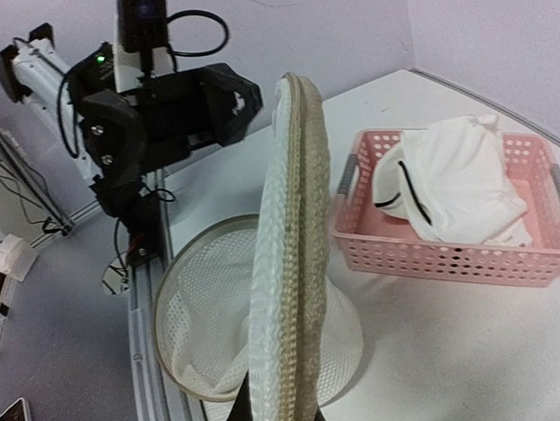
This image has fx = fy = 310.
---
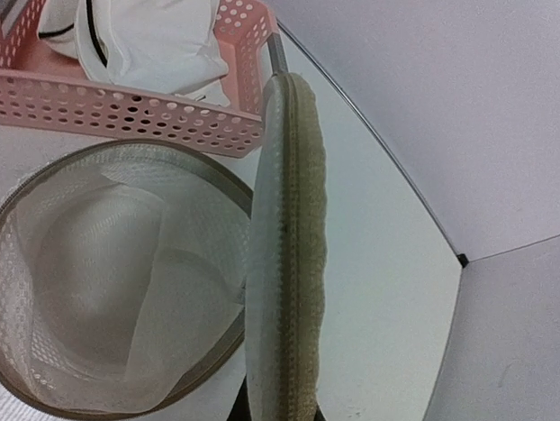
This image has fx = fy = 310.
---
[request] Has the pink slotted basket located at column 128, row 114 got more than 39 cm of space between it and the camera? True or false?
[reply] False.
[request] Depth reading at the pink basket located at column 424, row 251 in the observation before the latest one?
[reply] In camera coordinates, the pink basket located at column 424, row 251 in the observation before the latest one has a depth of 29.9 cm.
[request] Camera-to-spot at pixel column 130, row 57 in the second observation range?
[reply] The distance between the lens and the spot at pixel column 130, row 57 in the second observation is 24.3 cm.
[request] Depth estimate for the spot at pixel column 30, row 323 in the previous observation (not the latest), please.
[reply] From where the picture was taken, the spot at pixel column 30, row 323 in the previous observation (not the latest) is about 47.6 cm away.
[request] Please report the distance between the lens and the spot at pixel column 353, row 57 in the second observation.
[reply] The picture puts the spot at pixel column 353, row 57 in the second observation at a depth of 51.3 cm.
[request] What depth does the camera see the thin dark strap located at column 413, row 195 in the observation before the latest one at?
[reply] The thin dark strap located at column 413, row 195 in the observation before the latest one has a depth from the camera of 34.5 cm.
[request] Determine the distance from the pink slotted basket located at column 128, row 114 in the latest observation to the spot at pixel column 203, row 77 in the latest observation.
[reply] Taking depth into account, the pink slotted basket located at column 128, row 114 in the latest observation and the spot at pixel column 203, row 77 in the latest observation are 11.2 cm apart.
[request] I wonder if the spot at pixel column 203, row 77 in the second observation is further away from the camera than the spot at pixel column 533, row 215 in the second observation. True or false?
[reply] False.
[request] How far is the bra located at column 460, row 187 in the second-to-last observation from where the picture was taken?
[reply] From where the picture was taken, the bra located at column 460, row 187 in the second-to-last observation is about 35.3 cm away.
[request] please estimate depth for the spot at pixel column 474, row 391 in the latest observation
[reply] Looking through the camera, the spot at pixel column 474, row 391 in the latest observation is about 38.1 cm away.
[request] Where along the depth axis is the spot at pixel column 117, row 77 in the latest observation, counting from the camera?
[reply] Along the camera's viewing axis, the spot at pixel column 117, row 77 in the latest observation is 23.0 cm out.
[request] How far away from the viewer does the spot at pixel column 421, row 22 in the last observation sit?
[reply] The picture puts the spot at pixel column 421, row 22 in the last observation at a depth of 41.1 cm.
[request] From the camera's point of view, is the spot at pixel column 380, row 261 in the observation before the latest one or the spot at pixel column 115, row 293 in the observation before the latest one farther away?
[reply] Of the pair the spot at pixel column 115, row 293 in the observation before the latest one and the spot at pixel column 380, row 261 in the observation before the latest one, the one farther out is the spot at pixel column 115, row 293 in the observation before the latest one.
